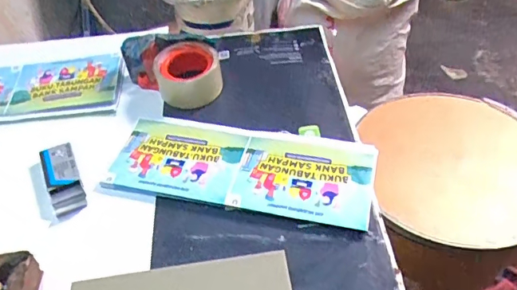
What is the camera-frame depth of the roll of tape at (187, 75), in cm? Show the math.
Edge pixels: (153, 74), (221, 74)
Physical size across the line of sight ~ 9.1 cm
Size in the image = 221 - 153 = 68 px
Focal length ~ 470 px
Distance from the camera = focal length * physical size / size in the image = 470 * 9.1 / 68 = 62.9 cm
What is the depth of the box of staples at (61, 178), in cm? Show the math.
Edge pixels: (46, 148), (67, 218)
Physical size across the line of sight ~ 8.4 cm
Size in the image = sqrt((67 - 46)**2 + (218 - 148)**2) = 73 px
Distance from the camera = focal length * physical size / size in the image = 470 * 8.4 / 73 = 54.1 cm
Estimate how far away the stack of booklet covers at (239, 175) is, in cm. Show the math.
Edge pixels: (122, 150), (374, 194)
Physical size across the line of sight ~ 29.5 cm
Size in the image = sqrt((374 - 122)**2 + (194 - 150)**2) = 256 px
Distance from the camera = focal length * physical size / size in the image = 470 * 29.5 / 256 = 54.2 cm
